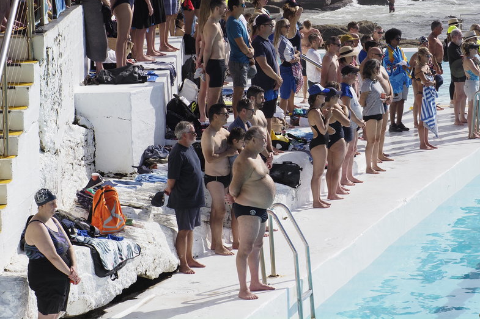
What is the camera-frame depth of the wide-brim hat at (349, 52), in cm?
3360.0
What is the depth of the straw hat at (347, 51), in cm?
3360.0
